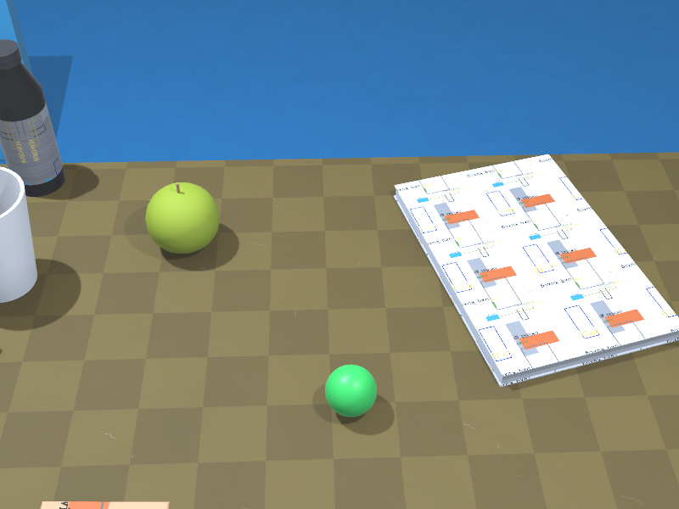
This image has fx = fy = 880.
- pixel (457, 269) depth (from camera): 779 millimetres
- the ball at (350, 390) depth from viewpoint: 656 millimetres
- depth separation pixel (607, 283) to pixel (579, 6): 1781 millimetres
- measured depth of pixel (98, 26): 2447 millimetres
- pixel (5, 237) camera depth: 714 millimetres
